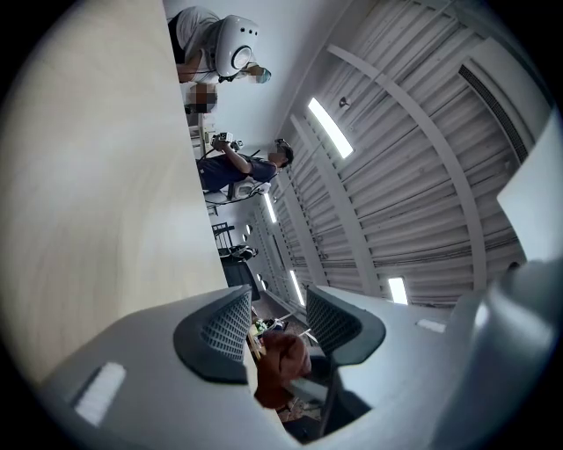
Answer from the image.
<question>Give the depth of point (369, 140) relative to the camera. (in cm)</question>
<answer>It's roughly 169.6 centimetres from the lens.</answer>
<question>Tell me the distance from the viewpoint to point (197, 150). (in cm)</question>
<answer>Around 256.3 centimetres.</answer>
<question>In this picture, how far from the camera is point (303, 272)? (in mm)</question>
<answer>Approximately 4396 millimetres.</answer>
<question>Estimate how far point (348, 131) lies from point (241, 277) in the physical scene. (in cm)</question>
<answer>Looks like 286.0 centimetres.</answer>
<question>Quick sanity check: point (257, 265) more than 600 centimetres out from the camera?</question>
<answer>no</answer>
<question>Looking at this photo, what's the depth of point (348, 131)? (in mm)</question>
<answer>1974 millimetres from the camera.</answer>
